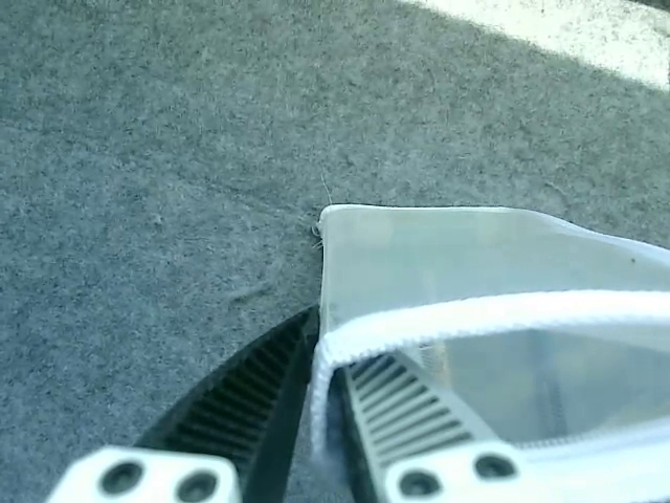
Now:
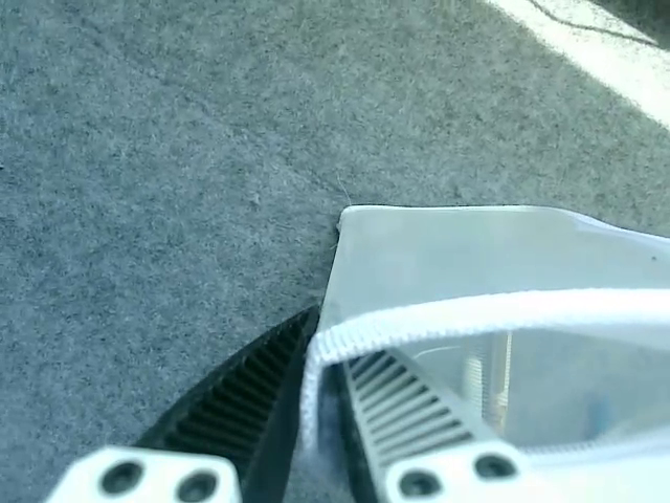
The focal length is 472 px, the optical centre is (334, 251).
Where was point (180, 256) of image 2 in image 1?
[101, 294]
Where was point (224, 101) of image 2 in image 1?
[104, 134]
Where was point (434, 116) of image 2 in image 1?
[310, 95]
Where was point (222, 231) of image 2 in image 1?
[134, 259]
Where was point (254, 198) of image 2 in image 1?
[157, 219]
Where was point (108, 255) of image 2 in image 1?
[32, 311]
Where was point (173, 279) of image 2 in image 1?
[100, 318]
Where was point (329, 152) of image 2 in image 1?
[217, 156]
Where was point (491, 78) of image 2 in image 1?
[354, 43]
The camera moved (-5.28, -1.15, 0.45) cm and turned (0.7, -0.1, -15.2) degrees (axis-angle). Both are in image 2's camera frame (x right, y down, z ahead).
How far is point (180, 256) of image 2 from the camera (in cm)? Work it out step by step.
Same point in image 1: (101, 294)
Lens distortion: small
With the camera's turn undone = (101, 294) rotated by (-0.7, 0.1, 15.2) degrees = (98, 237)
Parallax in x = 98 − 180 = -82 px
Pixels from centre = 98 − 334 = -236 px
Depth = (focal length × move right − pixels from centre × move ahead) ÷ parallax = (472 × (-5.28) − (-236) × 0.45) ÷ (-82) = (-2492.16 − (-106.2)) ÷ (-82) = -2385.96 ÷ (-82) = 29.1 cm
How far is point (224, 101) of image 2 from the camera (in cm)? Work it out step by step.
Same point in image 1: (104, 134)
Lens distortion: small
With the camera's turn undone = (104, 134) rotated by (-0.7, 0.1, 15.2) degrees = (144, 84)
Parallax in x = 144 − 224 = -80 px
Pixels from centre = 144 − 334 = -190 px
Depth = (focal length × move right − pixels from centre × move ahead) ÷ parallax = (472 × (-5.28) − (-190) × 0.45) ÷ (-80) = (-2492.16 − (-85.5)) ÷ (-80) = -2406.66 ÷ (-80) = 30.1 cm
